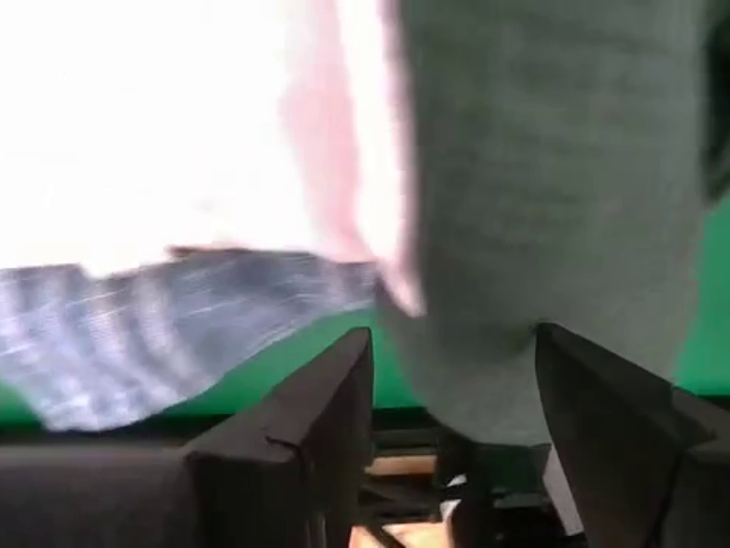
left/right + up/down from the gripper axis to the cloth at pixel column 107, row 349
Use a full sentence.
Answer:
It's 12.0 cm to the left and 3.4 cm down in the gripper's frame.
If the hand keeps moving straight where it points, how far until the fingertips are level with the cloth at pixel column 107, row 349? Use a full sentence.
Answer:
Along where the gripper points, the separation between its tips and the cloth at pixel column 107, row 349 is 6.4 cm.
